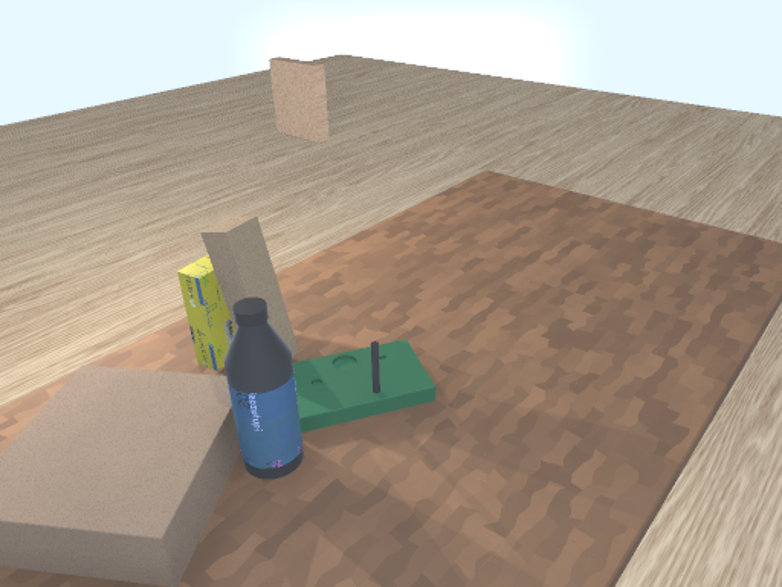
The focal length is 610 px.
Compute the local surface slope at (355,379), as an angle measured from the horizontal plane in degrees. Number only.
0

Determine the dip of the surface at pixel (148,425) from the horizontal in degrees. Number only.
0

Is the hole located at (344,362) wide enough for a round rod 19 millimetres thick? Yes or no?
Yes

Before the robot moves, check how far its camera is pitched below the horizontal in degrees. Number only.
31

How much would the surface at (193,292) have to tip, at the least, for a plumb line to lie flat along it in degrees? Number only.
0

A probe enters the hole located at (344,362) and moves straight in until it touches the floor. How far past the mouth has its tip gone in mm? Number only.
6

